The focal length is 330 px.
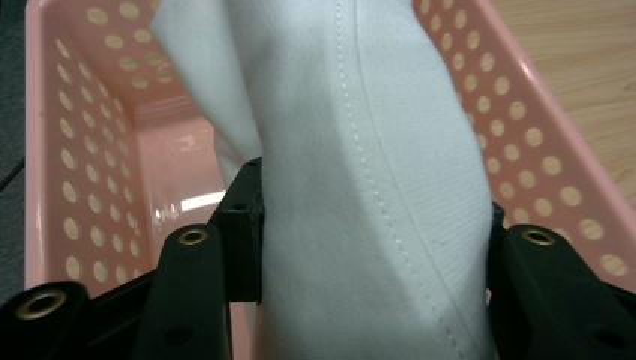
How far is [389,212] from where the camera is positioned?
2.61 inches

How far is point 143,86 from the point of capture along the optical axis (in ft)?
0.677

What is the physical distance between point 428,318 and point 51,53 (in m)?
0.179

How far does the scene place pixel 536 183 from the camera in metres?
0.154

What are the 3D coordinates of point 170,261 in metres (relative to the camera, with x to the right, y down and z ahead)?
(-0.029, 0.016, 0.064)

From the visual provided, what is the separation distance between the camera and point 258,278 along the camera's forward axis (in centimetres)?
7.9

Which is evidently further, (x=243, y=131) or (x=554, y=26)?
(x=554, y=26)

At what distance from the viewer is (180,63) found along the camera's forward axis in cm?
10.1

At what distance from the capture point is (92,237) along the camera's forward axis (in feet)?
0.437

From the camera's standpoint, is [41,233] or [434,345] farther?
[41,233]

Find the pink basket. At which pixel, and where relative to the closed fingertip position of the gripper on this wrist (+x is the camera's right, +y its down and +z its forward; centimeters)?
(81, 135), offset (-11.7, -2.2, 3.4)

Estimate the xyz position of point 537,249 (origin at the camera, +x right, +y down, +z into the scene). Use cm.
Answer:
(4.5, 1.4, 6.7)

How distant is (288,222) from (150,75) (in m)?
0.175

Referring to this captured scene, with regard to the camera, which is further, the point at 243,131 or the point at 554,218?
the point at 554,218

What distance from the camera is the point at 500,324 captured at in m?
0.068

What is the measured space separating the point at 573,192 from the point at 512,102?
49 mm

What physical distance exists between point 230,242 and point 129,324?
2.5 cm

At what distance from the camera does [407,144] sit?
0.234 ft
